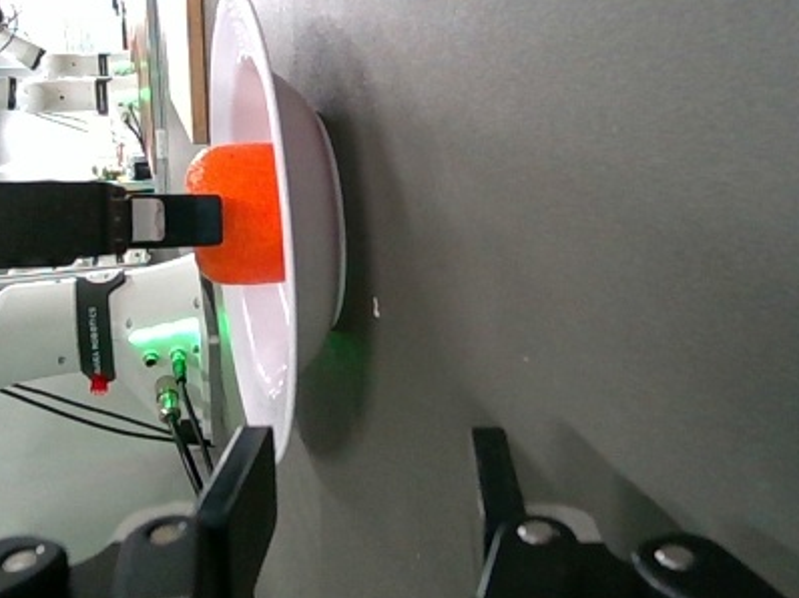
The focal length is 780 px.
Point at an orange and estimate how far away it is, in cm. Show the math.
Location: (247, 215)
Edges: (229, 143), (242, 285)
Size in pixels = √((242 - 229)² + (285 - 143)²) = 143 px
True size ≈ 6.3 cm
Distance = focal length × true size / size in pixels = 780 × 6.3 / 143 = 34.4 cm
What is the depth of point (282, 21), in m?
0.417
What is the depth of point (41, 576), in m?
0.107
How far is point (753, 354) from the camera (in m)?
0.117
